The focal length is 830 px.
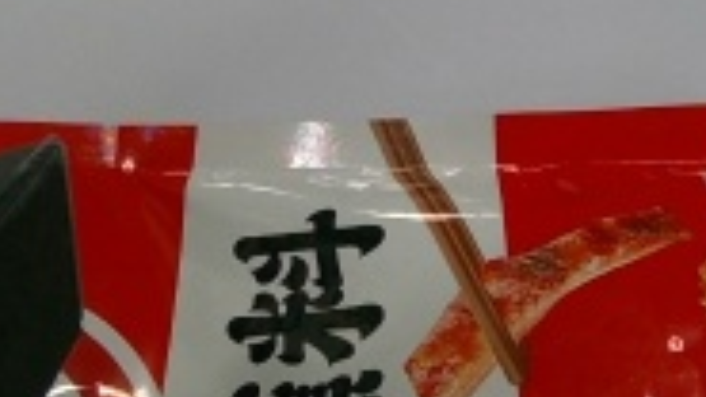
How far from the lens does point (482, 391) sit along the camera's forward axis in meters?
0.13

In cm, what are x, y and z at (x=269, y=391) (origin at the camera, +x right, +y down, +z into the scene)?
(-1.4, 3.1, 13.6)

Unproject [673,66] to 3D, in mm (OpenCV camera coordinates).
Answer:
(70, -29, 179)

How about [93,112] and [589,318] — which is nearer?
[589,318]

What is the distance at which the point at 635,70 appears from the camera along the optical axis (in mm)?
179

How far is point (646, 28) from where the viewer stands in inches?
7.27

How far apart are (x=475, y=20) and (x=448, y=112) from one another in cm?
2.7

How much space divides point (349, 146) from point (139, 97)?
0.05 m

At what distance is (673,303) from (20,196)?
0.10 meters

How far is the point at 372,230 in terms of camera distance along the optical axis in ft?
0.48

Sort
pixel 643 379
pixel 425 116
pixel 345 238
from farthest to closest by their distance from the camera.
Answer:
pixel 425 116, pixel 345 238, pixel 643 379

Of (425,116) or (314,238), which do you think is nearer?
(314,238)

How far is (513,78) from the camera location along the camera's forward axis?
0.18 m

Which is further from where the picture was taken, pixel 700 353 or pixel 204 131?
pixel 204 131

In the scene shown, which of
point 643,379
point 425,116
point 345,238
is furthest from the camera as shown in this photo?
point 425,116

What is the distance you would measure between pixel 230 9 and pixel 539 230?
92mm

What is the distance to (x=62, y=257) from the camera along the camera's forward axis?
0.09m

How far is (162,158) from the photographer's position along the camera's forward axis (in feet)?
0.53

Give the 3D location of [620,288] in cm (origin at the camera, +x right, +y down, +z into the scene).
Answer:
(4.2, 1.4, 13.3)

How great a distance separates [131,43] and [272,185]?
57 mm

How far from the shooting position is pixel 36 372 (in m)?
0.09

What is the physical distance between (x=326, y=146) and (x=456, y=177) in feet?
0.09

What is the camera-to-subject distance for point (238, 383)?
0.14 m
